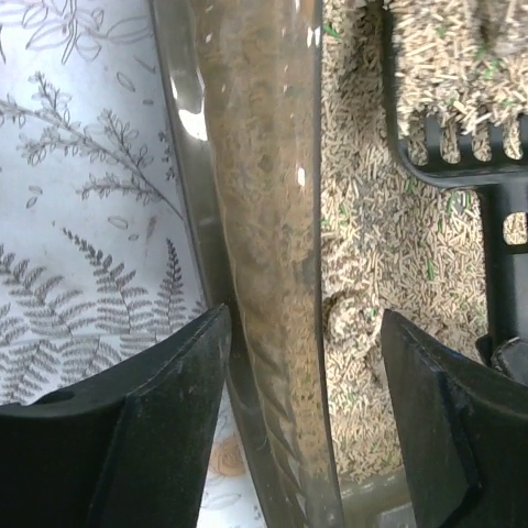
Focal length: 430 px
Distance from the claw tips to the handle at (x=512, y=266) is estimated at 4 in.
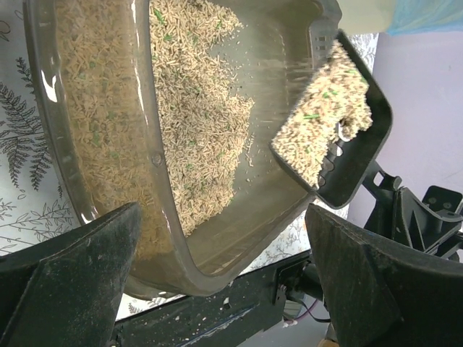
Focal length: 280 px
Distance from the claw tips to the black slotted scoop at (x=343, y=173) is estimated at 6 in.
